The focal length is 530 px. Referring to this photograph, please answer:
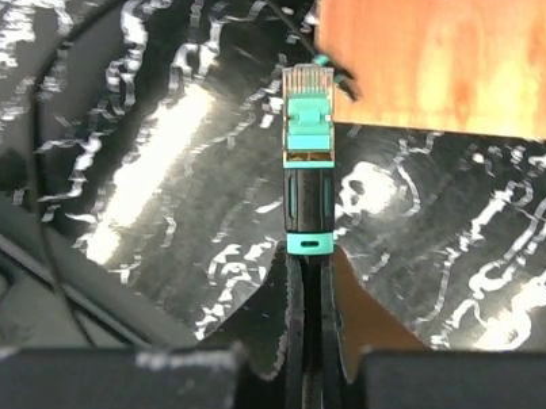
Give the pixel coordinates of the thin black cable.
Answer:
[34, 133]

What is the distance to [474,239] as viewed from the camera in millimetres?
413

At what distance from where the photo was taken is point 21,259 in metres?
0.469

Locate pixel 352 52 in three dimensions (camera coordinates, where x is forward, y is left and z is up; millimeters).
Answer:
(394, -61, 115)

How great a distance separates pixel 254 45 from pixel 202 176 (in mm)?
112

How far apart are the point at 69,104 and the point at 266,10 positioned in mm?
177

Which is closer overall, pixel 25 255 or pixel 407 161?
pixel 407 161

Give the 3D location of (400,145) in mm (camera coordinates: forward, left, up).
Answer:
(411, -101, 47)

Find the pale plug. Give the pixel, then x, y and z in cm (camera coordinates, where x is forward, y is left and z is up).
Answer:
(308, 85), at (12.3, -0.8, 2.8)

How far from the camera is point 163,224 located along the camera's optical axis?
446 millimetres

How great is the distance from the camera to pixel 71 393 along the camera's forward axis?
0.034 meters

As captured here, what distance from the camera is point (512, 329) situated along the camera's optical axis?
1.377 ft

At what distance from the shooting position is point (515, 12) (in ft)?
1.223

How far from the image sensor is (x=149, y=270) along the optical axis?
45.3 cm

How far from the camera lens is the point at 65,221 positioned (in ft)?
1.498

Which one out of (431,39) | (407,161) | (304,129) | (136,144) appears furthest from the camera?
(136,144)

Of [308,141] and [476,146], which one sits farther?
[476,146]

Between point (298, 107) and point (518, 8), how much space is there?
0.328 metres

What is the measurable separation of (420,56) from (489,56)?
52 millimetres
